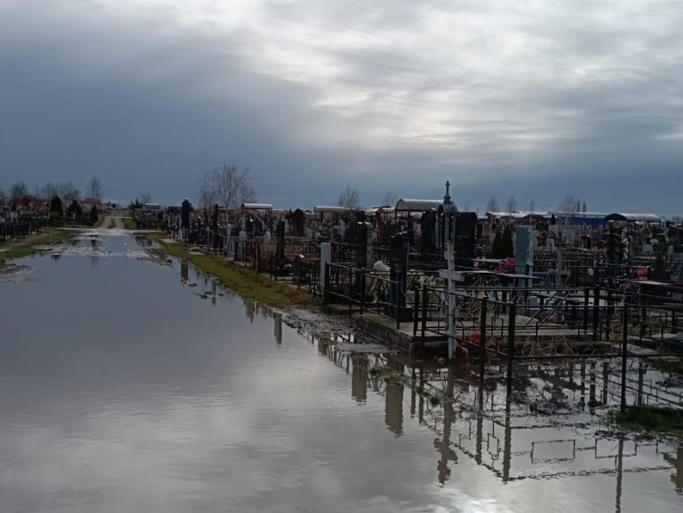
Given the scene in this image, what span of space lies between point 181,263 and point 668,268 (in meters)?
18.9

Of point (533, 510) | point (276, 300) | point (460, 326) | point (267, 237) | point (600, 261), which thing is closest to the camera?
point (533, 510)

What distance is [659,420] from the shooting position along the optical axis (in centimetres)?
758

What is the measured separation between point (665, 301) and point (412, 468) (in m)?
10.6

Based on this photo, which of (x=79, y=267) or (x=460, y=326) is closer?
(x=460, y=326)

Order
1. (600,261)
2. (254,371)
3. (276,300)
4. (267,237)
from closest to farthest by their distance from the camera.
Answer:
(254,371) < (276,300) < (600,261) < (267,237)

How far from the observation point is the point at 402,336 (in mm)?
11758

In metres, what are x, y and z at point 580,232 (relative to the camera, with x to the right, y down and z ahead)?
(13.86, -1.37, 41.66)

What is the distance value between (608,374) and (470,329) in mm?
2626

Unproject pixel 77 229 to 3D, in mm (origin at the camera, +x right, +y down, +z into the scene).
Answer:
(-23829, -2430, 64875)

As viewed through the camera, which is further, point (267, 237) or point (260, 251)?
point (267, 237)

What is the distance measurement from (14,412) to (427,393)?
4.65 meters

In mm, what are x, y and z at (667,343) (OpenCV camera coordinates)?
(5182, 1387, 11430)

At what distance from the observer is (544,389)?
30.0ft

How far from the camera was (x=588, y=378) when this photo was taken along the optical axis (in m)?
9.88

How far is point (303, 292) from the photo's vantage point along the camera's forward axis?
19.4m

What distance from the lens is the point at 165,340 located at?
11812 millimetres

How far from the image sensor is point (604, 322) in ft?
43.2

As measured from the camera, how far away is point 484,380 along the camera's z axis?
952 cm

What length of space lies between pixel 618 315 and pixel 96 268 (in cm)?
1771

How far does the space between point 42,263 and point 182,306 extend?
13.3m

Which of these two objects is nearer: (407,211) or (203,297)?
(203,297)

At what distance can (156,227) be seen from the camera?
74.3m
